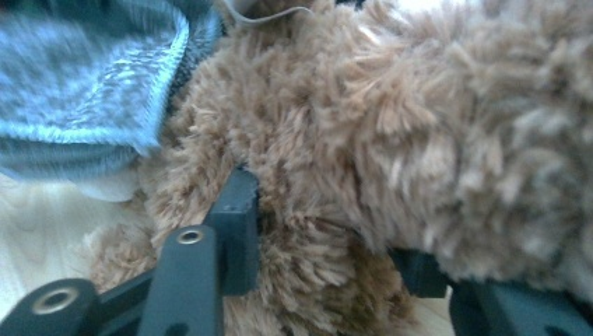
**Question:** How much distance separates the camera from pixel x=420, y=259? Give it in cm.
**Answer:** 7.3 centimetres.

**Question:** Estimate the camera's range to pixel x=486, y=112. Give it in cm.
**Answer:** 6.2 centimetres.

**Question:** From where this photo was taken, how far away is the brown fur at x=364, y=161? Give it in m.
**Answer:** 0.076 metres.

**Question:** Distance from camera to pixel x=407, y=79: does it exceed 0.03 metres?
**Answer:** Yes.

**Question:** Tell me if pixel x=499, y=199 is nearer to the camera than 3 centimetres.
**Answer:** No.

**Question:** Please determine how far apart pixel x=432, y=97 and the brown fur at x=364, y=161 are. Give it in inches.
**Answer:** 0.8 inches.

